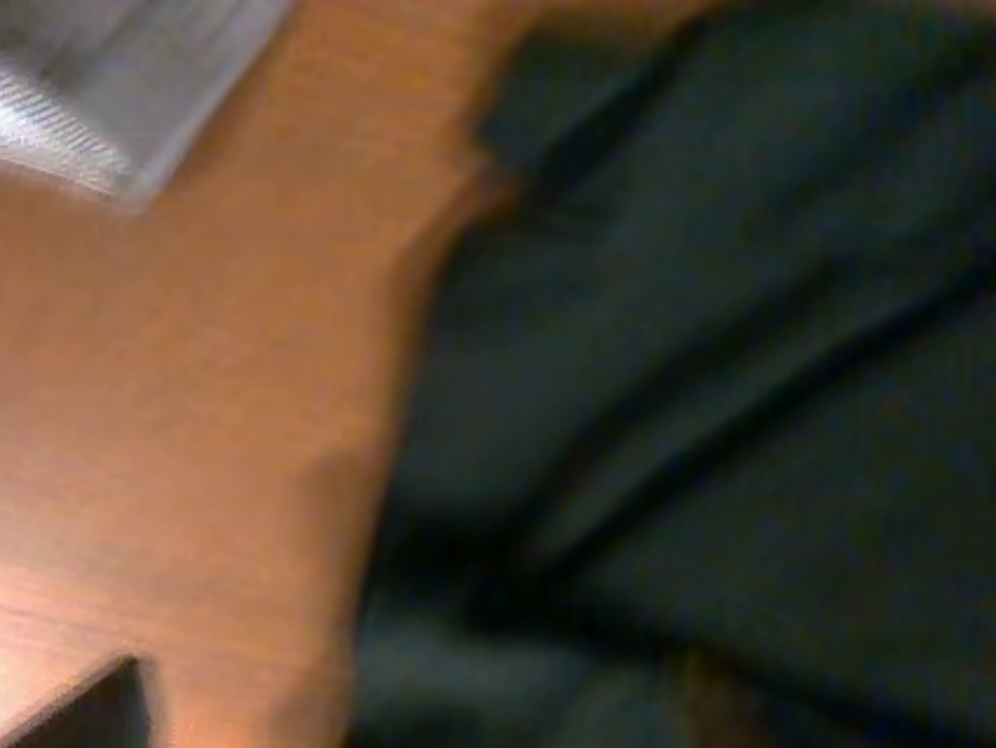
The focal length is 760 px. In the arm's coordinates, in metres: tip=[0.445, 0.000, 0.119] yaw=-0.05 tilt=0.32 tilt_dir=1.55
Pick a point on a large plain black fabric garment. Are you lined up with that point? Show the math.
Large plain black fabric garment: at (783, 446)
Going straight down, the gripper lands at: (419, 481)
Error right in the picture ≈ 0.104 m
Error up in the picture ≈ 0.012 m
Picture right, in the arm's axes = (cos(yaw), sin(yaw)) = (cos(-0.05), sin(-0.05)) = (0.999, -0.050)
Picture up, in the arm's axes = (-sin(yaw), cos(yaw)) = (0.050, 0.999)
Move = error right × picture right + error up × picture up = 0.104 × (0.999, -0.050) + 0.012 × (0.050, 0.999) = (0.104, 0.007) m
New position = tip + move = (0.445, 0.000) + (0.104, 0.007) = (0.549, 0.007) m
Distance to move = √(0.104² + 0.007²) = 0.104 m
Lined up (within 0.02 m)? 0.104 ≥ 0.02, so no
